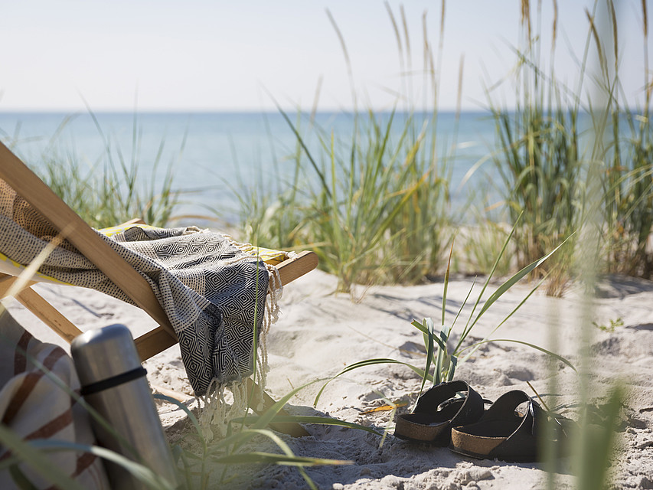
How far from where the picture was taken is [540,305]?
100 inches

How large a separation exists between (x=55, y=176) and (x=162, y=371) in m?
2.15

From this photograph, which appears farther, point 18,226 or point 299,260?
point 299,260

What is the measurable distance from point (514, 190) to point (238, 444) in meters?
2.55

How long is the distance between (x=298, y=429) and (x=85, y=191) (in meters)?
2.78

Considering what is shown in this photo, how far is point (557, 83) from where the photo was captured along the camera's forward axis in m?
2.97

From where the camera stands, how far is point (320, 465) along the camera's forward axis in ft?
4.17

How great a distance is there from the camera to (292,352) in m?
2.10

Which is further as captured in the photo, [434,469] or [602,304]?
[602,304]

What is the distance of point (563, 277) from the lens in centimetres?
266

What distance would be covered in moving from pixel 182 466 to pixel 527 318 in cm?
173

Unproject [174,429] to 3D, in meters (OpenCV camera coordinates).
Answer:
(-0.43, 0.53, 1.47)

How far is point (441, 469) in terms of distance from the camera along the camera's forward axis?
4.01 ft

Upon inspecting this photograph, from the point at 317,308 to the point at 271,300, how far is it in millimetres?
1010

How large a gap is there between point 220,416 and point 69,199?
2.59 metres

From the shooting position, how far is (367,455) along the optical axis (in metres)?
1.33

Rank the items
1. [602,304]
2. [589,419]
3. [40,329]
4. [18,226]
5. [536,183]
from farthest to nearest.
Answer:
[536,183] → [602,304] → [40,329] → [18,226] → [589,419]

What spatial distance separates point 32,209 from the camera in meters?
1.26

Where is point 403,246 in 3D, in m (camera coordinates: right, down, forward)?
(0.49, 0.01, 3.27)

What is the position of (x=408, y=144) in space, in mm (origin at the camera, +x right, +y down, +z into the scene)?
(487, -600, 3094)

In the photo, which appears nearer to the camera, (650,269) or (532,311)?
(532,311)

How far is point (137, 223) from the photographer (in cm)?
209

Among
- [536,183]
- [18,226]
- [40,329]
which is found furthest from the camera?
[536,183]
